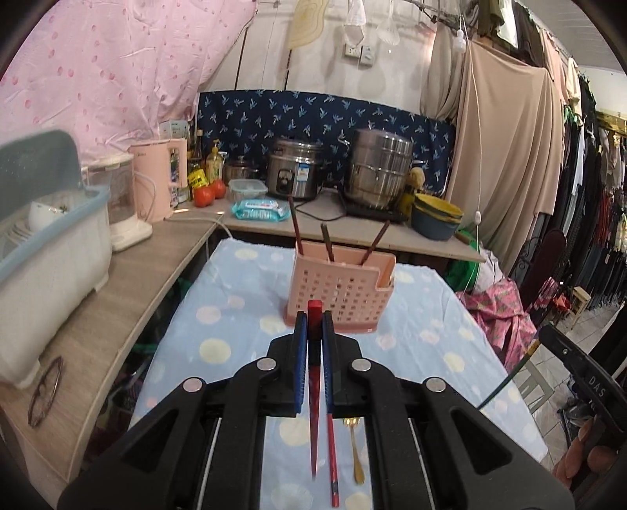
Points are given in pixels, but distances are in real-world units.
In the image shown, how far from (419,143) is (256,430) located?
4.691 feet

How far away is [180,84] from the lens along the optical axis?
773 mm

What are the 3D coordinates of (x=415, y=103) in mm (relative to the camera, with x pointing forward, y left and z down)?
(1164, -614, -919)

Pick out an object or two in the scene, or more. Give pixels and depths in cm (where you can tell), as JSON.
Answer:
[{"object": "gold spoon", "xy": [356, 451], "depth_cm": 23.9}, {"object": "pink perforated utensil basket", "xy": [339, 288], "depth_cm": 39.5}, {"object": "dish rack", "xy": [43, 251]}, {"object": "blue spotted tablecloth", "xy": [220, 314], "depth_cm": 41.7}, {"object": "red chopstick", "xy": [312, 412]}, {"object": "wooden counter", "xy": [110, 298], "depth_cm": 32.2}]

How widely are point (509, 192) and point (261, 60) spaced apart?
1638 mm

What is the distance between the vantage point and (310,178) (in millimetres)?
1019

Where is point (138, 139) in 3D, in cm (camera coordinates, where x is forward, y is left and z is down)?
(65.9, 66.6, -43.6)

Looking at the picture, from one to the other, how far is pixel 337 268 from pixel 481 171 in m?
1.255

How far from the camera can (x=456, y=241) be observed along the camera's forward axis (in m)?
0.982

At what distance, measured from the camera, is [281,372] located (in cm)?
7.3

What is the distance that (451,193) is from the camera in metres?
1.174

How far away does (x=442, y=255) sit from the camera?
836 mm

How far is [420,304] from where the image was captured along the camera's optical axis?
0.562m

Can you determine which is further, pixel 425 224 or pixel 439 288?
pixel 425 224

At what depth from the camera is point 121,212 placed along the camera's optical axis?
1.515ft

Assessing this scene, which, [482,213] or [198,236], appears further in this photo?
[482,213]

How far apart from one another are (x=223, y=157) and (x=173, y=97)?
0.485 m

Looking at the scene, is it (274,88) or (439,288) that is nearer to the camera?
(439,288)
